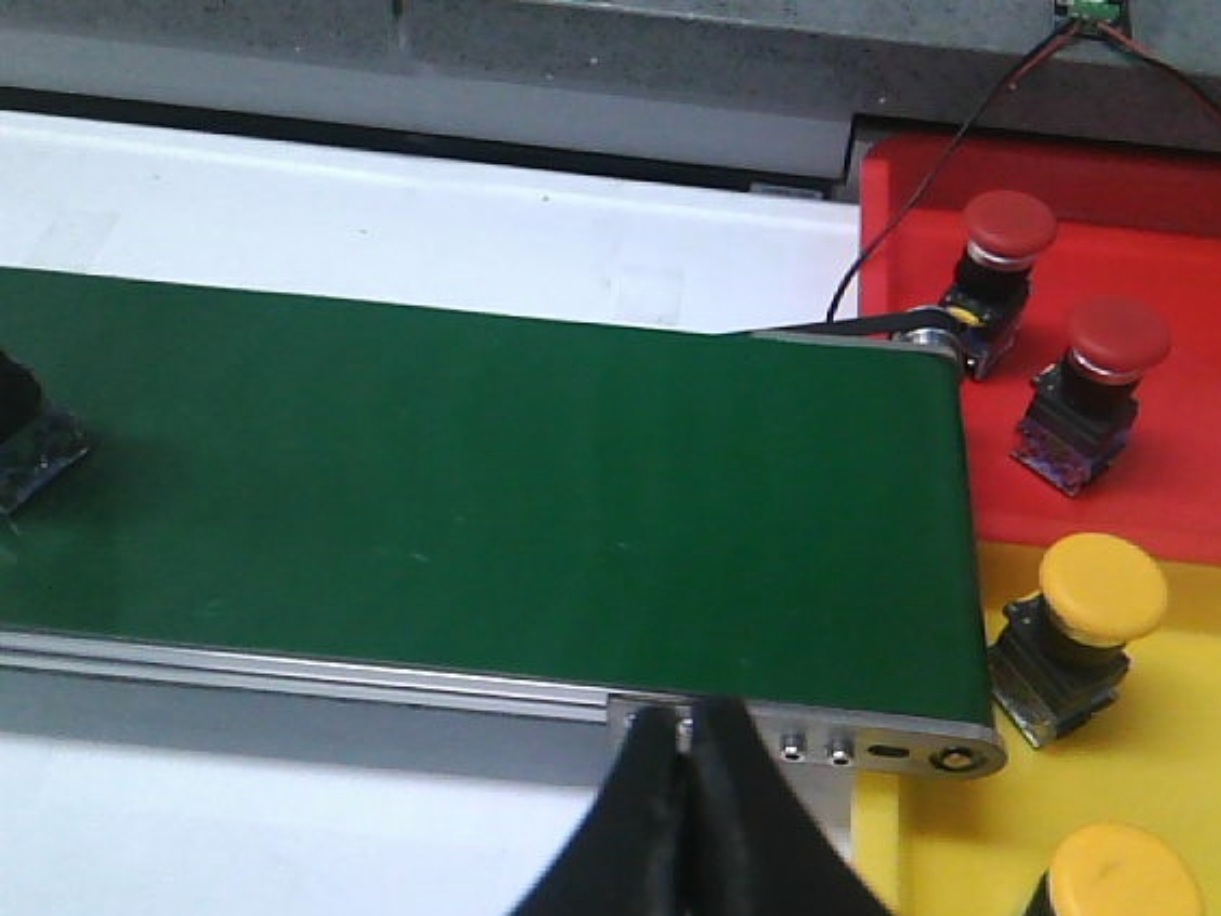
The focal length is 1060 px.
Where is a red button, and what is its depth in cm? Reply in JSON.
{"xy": [1118, 336], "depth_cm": 38.7}
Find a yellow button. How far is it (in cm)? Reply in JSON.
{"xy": [1122, 893], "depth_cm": 26.5}
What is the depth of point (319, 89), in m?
0.554
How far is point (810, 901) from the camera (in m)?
0.076
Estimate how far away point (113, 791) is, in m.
0.351
